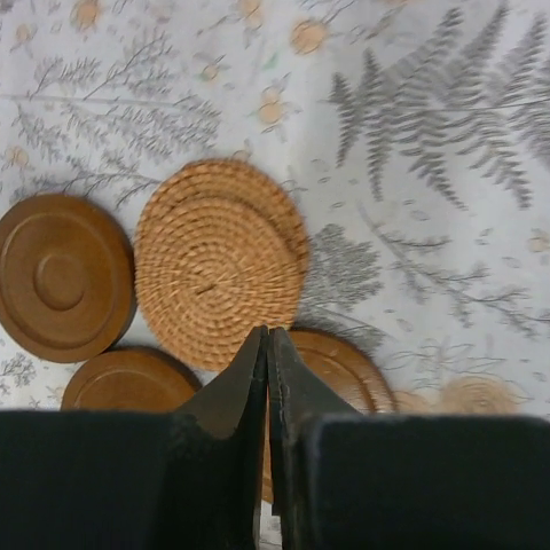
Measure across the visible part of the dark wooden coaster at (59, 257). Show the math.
Physical span ~ 10.7 cm
Edge pixels: (60, 195), (60, 361)
Span in the image = 361 - 195 = 166 px
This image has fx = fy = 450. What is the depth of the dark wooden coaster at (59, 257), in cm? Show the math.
Depth = focal length * physical span / span in the image = 450 * 10.7 / 166 = 29.0 cm
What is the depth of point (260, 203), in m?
0.25
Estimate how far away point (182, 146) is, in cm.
26.4
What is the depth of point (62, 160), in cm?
28.5
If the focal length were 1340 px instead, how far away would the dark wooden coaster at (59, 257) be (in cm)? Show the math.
Depth = focal length * physical span / span in the image = 1340 * 10.7 / 166 = 86.4 cm
